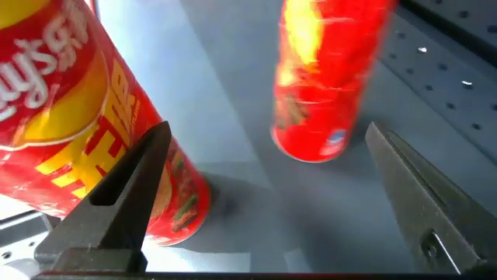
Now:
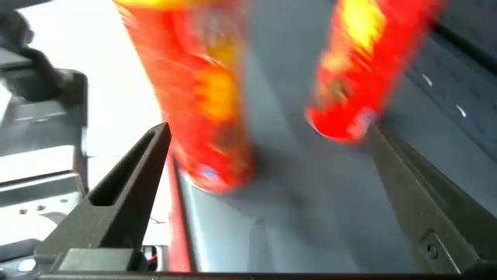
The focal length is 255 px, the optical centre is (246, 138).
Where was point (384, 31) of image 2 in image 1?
[332, 38]
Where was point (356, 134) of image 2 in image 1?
[329, 154]
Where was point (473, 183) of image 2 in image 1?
[475, 194]
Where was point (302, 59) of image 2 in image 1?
[265, 63]
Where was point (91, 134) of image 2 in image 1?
hidden
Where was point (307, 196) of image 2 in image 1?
[278, 235]
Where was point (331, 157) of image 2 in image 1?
[304, 182]
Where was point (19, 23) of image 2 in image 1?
out of view
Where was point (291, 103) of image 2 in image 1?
[254, 118]
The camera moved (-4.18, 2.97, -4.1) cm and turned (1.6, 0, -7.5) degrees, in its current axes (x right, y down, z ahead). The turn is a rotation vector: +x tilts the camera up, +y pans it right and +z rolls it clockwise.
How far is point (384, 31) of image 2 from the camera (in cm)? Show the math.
In image 1: (332, 38)
Lens distortion: small
Corrected for the turn = (332, 38) rotated by (-1.6, 0, 7.5) degrees = (343, 58)
Shift in x = 343 − 384 = -41 px
Pixels from centre = 343 − 246 = 97 px
Depth = (focal length × move right − pixels from centre × move ahead) ÷ shift = (255 × (-4.18) − 97 × (-4.1)) ÷ (-41) = (-1065.9 − (-397.7)) ÷ (-41) = -668.2 ÷ (-41) = 16.3 cm
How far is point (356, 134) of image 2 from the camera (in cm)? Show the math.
In image 1: (329, 154)
Lens distortion: small
Corrected for the turn = (329, 154) rotated by (-1.6, 0, 7.5) degrees = (326, 172)
Shift in y = 172 − 134 = 38 px
Pixels from centre = 172 − 138 = 34 px
Depth = (focal length × move down − pixels from centre × move ahead) ÷ shift = (255 × 2.97 − 34 × (-4.1)) ÷ 38 = (757.35 − (-139.4)) ÷ 38 = 896.75 ÷ 38 = 23.6 cm
